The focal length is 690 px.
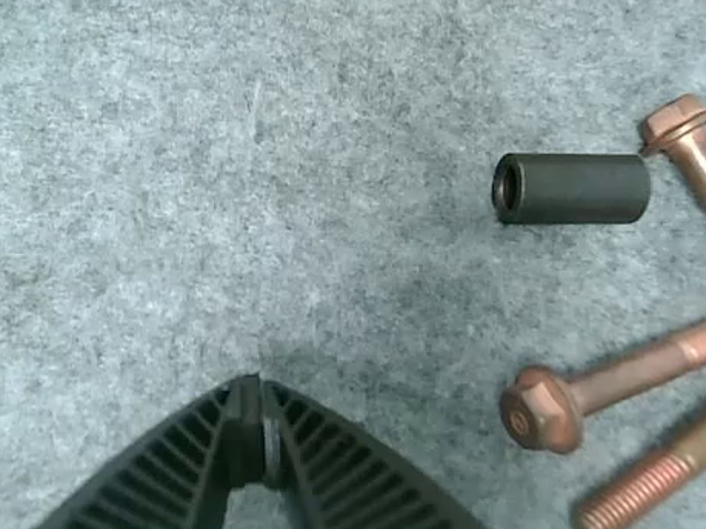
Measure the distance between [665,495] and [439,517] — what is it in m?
0.092

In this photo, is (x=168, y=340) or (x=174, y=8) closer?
(x=168, y=340)

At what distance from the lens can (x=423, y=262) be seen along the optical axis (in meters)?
0.178

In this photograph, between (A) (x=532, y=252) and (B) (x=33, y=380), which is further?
(A) (x=532, y=252)

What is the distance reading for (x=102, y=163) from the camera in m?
0.171

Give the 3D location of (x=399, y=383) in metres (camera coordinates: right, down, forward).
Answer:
(0.011, 0.029, 0.167)

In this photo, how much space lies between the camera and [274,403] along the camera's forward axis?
0.122 metres

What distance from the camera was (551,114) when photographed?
0.200m

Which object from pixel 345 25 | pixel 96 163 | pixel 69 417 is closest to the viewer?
pixel 69 417

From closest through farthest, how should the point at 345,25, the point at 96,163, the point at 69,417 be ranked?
1. the point at 69,417
2. the point at 96,163
3. the point at 345,25

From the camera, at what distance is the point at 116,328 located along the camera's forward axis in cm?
15.9

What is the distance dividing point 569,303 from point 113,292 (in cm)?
11.4

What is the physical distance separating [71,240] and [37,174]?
20mm

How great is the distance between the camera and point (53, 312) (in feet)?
0.515

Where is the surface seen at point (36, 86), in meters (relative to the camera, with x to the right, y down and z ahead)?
(-0.081, -0.046, 0.175)

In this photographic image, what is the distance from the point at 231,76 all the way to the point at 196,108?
0.54 inches

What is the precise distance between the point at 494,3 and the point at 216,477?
0.538ft

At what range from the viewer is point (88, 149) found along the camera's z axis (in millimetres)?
172

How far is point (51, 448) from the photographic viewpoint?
14.7cm

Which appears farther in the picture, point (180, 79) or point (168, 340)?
point (180, 79)

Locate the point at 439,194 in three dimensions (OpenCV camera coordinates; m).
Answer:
(0.023, -0.018, 0.186)

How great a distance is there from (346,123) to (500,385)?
79 millimetres

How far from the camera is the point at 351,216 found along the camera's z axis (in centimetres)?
17.9
